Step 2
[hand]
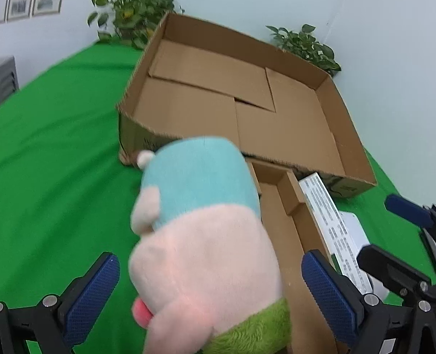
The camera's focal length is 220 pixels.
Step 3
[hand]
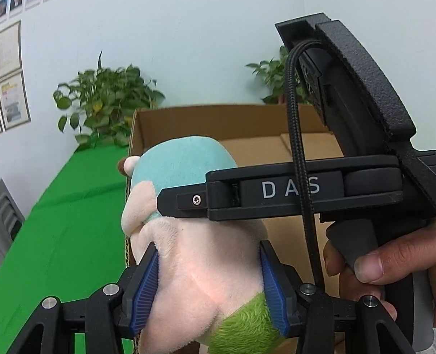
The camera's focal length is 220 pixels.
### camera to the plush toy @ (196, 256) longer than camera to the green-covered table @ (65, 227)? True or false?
False

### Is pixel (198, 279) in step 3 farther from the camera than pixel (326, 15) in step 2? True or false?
False

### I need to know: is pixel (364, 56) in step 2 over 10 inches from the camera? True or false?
True

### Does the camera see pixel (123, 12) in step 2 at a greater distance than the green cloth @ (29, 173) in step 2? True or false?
True

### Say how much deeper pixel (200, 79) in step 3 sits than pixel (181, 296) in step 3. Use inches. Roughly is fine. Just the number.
36

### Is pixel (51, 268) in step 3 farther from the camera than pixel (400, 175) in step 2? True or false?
False

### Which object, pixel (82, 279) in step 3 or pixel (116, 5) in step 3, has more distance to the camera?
pixel (116, 5) in step 3

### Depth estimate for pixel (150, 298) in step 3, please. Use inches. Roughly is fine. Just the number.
3

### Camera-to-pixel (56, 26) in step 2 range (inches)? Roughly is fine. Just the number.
36

